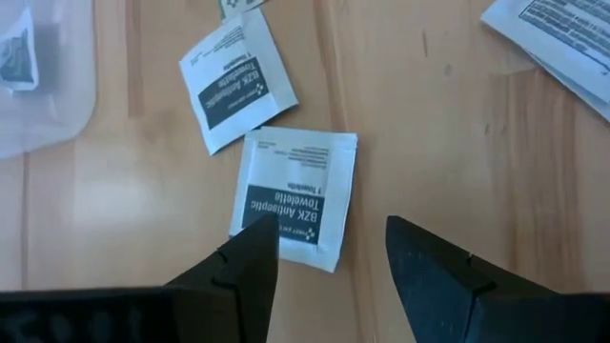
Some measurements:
Please indicate whether the small white packet at (x=297, y=161) is to the right or left of the gripper jaws in the image.
A: left
B: right
Answer: A
To line up with the square packet at (x=17, y=51), should the gripper slide right or left?
A: left
B: right
Answer: A
When the small white packet at (x=297, y=161) is moved to the square packet at (x=17, y=51), is the motion up or down in the image?
A: down
B: up
Answer: B
